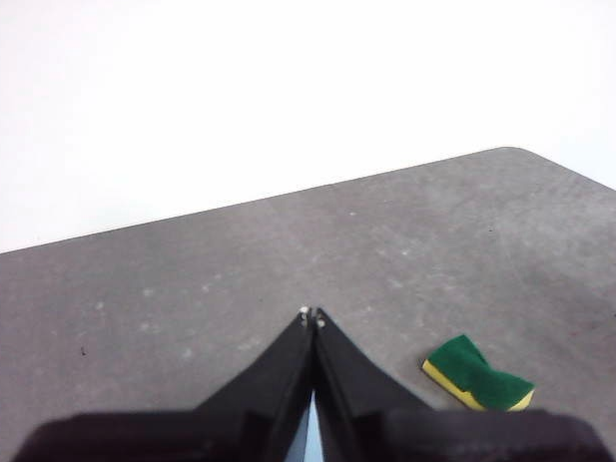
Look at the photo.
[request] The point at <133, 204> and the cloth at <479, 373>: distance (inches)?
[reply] 24.0 in
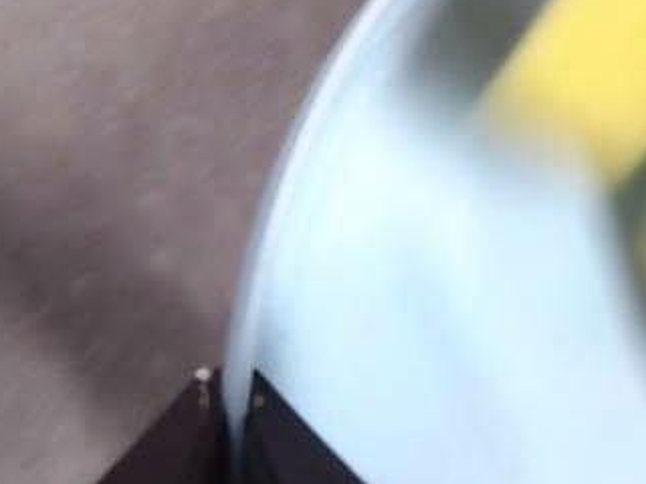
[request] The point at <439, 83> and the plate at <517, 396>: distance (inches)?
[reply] 2.4 in
